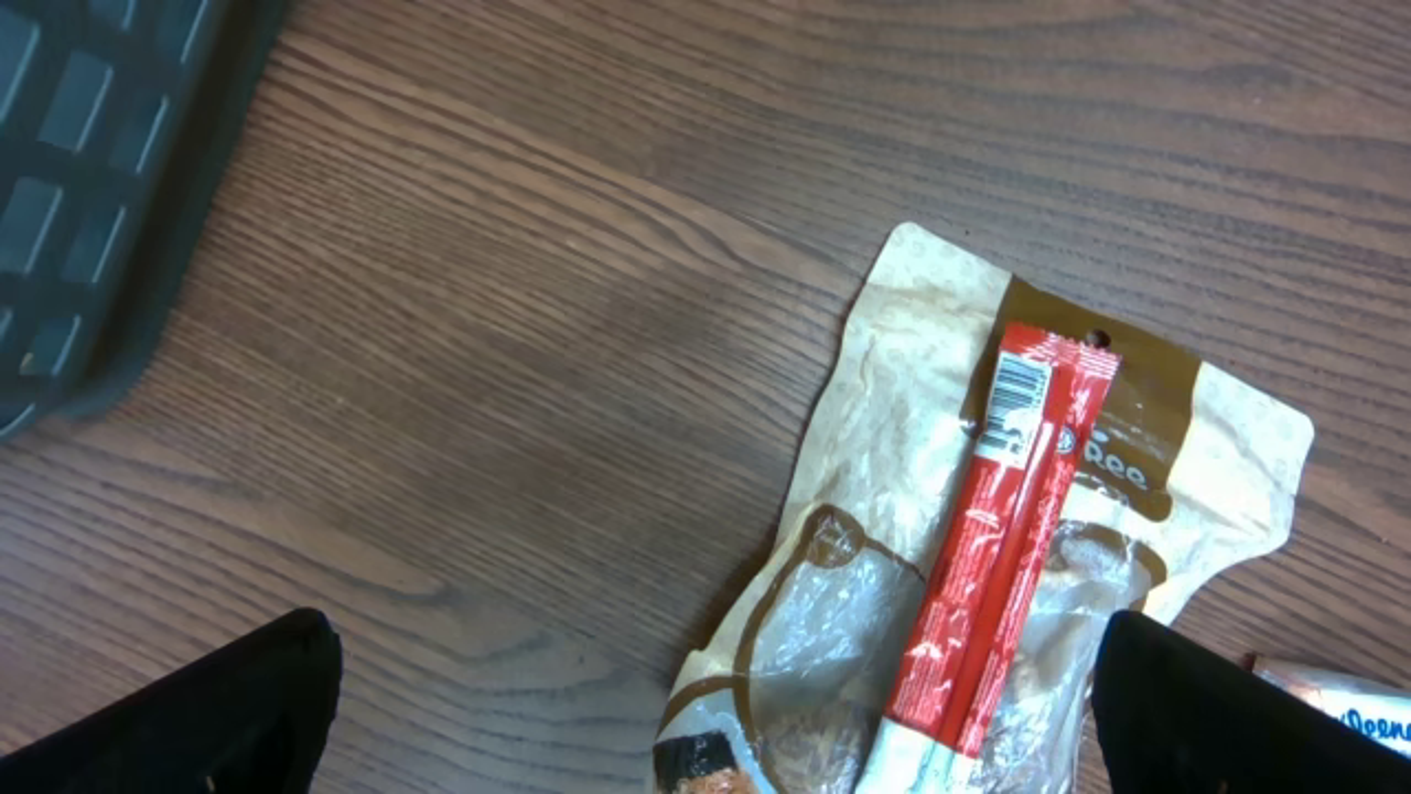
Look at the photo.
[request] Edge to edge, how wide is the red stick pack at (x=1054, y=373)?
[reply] I'd estimate 2.8cm.
